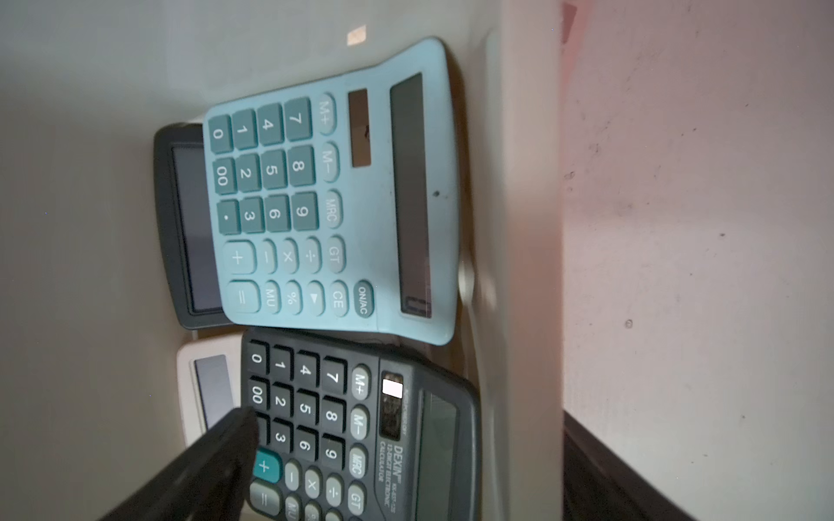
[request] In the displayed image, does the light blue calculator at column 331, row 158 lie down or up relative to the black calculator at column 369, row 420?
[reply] up
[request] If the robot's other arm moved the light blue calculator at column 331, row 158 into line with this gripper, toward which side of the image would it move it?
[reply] right
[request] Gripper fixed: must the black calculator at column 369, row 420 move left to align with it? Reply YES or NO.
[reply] NO
